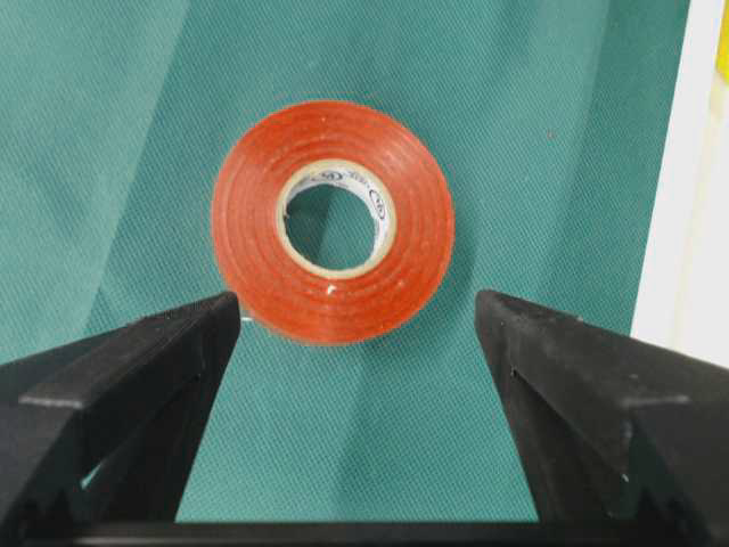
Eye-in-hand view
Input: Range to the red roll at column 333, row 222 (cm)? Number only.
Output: 24.2
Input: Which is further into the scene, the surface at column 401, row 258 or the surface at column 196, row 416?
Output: surface at column 401, row 258
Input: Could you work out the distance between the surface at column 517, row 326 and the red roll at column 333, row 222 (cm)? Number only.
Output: 12.2
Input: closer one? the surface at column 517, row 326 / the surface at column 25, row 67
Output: surface at column 517, row 326
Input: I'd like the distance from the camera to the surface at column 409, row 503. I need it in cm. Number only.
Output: 23.1
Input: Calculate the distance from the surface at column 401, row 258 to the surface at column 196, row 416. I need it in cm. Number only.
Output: 10.6
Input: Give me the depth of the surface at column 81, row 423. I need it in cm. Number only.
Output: 8.7
